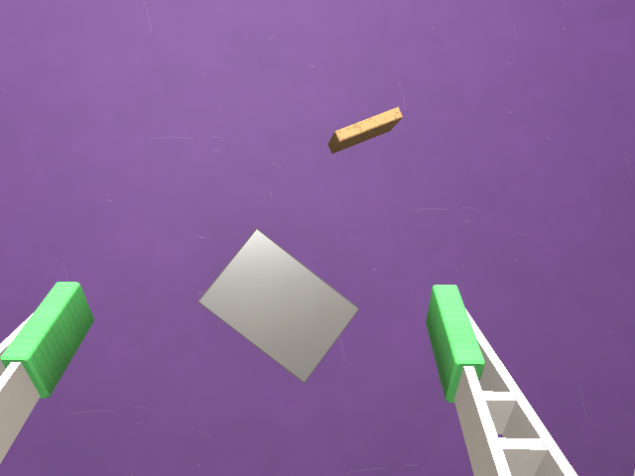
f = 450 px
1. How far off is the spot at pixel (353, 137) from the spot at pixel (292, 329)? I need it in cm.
14.8
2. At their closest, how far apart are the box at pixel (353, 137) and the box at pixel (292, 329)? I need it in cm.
8.7
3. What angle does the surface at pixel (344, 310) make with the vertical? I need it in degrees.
90
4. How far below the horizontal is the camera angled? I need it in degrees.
82
